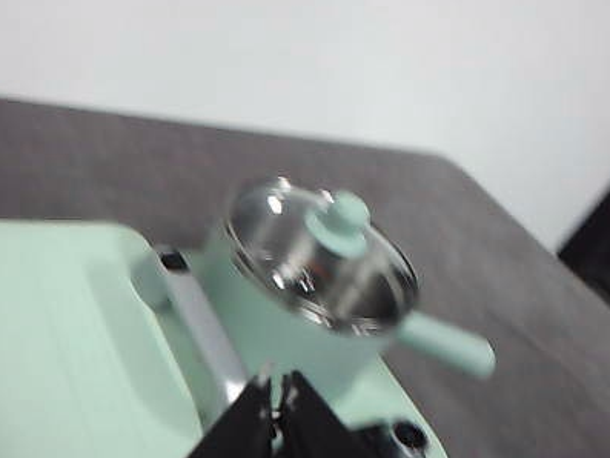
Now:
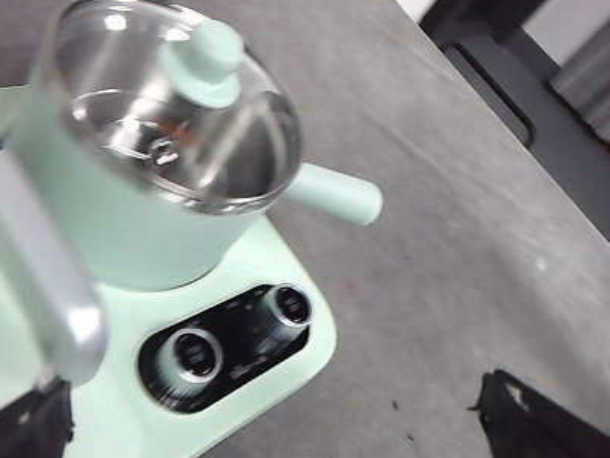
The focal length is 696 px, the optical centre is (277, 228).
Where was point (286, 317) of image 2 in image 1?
[404, 445]
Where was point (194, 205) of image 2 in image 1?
[328, 323]
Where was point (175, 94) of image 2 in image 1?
[316, 246]
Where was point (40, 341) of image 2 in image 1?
[202, 413]
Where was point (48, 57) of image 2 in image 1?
[227, 216]
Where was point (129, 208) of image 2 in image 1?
[276, 322]
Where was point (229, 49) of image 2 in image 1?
[358, 212]
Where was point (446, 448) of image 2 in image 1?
out of view
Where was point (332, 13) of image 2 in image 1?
[459, 229]
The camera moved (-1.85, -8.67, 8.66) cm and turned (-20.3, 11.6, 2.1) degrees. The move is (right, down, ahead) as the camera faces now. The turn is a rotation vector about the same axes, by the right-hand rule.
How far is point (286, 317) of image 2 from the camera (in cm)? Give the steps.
Match in image 1: (404, 445)
Lens distortion: small
With the camera's turn undone = (404, 445) rotated by (20.3, -11.6, -2.1) degrees = (261, 188)
Parallax in y = 188 - 317 = -129 px
Pixels from centre = 188 - 228 = -40 px
Depth = (focal length · move down - pixels from centre · move ahead) / parallax = (696 · (-8.67) - (-40) · 8.66) / (-129) = (-6034.32 - (-346.4)) / (-129) = -5687.92 / (-129) = 44.1 cm
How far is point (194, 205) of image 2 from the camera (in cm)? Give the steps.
Match in image 1: (328, 323)
Lens distortion: small
With the camera's turn undone = (328, 323) rotated by (20.3, -11.6, -2.1) degrees = (184, 73)
Parallax in y = 73 - 205 = -132 px
Pixels from centre = 73 - 228 = -155 px
Depth = (focal length · move down - pixels from centre · move ahead) / parallax = (696 · (-8.67) - (-155) · 8.66) / (-132) = (-6034.32 - (-1342.3)) / (-132) = -4692.02 / (-132) = 35.5 cm
